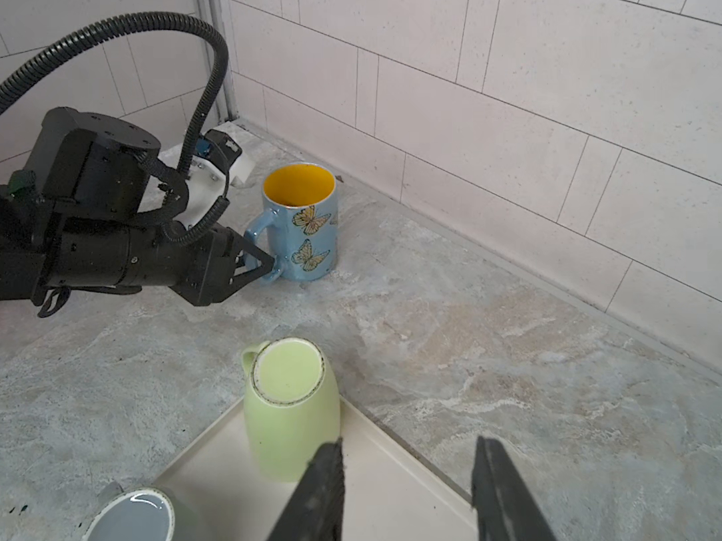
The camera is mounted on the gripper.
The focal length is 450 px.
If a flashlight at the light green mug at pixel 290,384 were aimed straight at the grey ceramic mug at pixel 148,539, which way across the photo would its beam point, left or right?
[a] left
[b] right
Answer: a
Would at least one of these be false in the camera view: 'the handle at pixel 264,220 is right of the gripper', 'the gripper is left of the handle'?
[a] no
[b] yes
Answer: b
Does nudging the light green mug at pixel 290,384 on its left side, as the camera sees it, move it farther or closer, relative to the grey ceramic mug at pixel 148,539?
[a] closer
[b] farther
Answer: b
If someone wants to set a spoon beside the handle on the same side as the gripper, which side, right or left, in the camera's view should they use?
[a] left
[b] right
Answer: b
